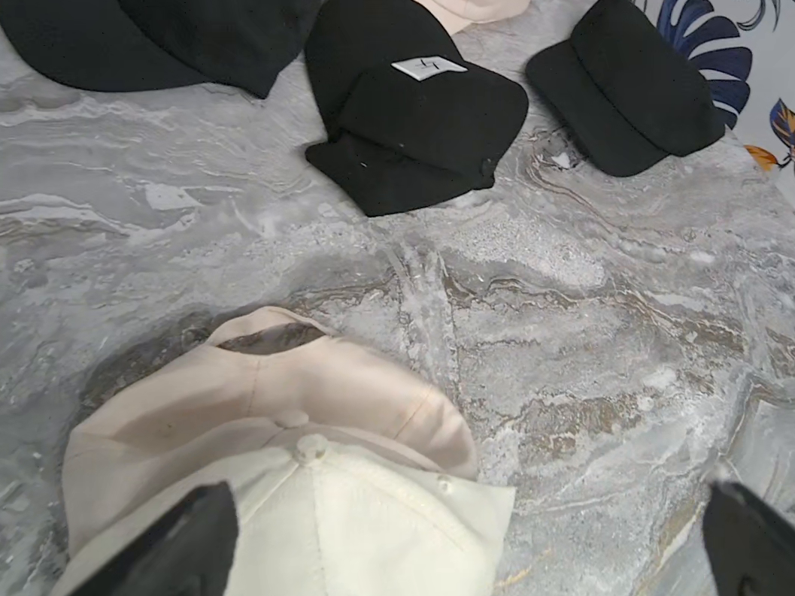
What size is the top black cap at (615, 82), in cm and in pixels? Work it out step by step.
Physical size ≈ 18.3 cm
Opposite edges: (572, 33), (678, 155)
Size in the image = sqrt((678 - 572)^2 + (155 - 33)^2) = 162 px
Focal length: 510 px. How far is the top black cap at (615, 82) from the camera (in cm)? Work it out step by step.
Distance = focal length * physical size / size in the image = 510 * 18.3 / 162 = 57.6 cm
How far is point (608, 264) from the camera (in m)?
0.49
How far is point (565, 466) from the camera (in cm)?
37.5
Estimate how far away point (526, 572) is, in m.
0.33
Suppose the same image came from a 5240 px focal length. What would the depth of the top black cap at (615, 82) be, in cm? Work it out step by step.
Distance = focal length * physical size / size in the image = 5240 * 18.3 / 162 = 591.9 cm
